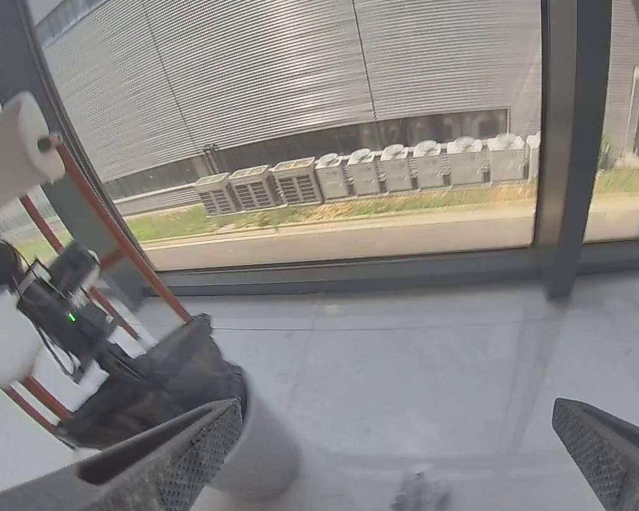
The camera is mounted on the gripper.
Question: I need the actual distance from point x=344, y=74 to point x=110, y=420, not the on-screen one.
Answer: 0.754 m

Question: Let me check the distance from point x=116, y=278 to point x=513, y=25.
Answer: 1.409 m

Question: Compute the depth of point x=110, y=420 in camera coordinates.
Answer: 0.424 m

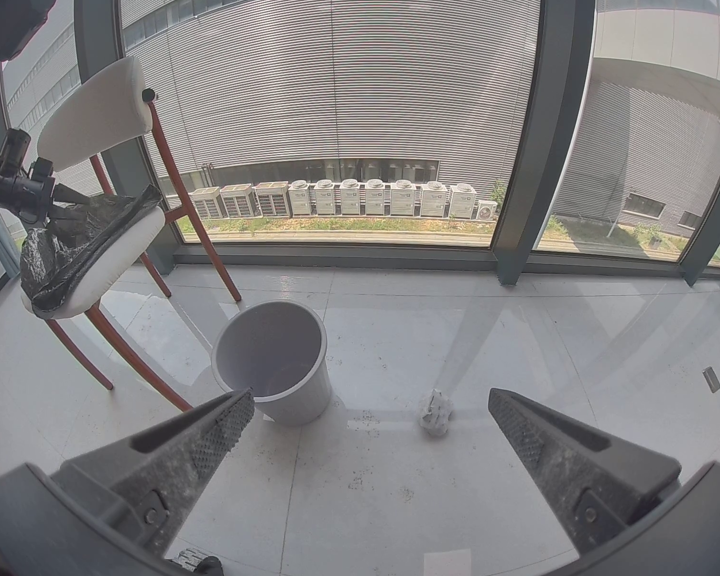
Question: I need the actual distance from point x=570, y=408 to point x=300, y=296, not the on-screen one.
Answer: 0.676 m

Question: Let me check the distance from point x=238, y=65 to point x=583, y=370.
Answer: 1.048 m

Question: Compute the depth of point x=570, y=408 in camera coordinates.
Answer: 0.376 m

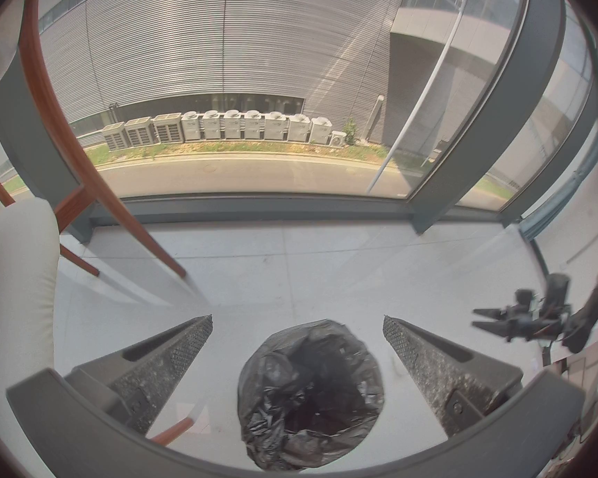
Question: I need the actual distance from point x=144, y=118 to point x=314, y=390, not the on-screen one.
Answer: 0.728 m

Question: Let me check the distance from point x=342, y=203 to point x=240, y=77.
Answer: 0.538 m

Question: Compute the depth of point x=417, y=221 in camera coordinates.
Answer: 0.764 m

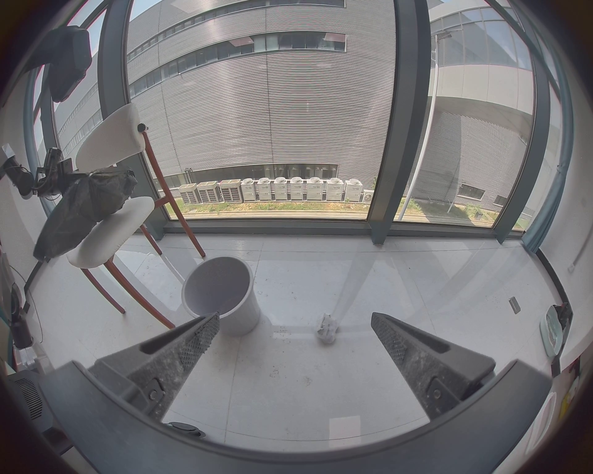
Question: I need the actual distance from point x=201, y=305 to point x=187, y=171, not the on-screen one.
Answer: 0.564 m

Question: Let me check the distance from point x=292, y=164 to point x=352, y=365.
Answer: 0.664 m

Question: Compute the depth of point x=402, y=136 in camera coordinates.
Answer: 0.387 m

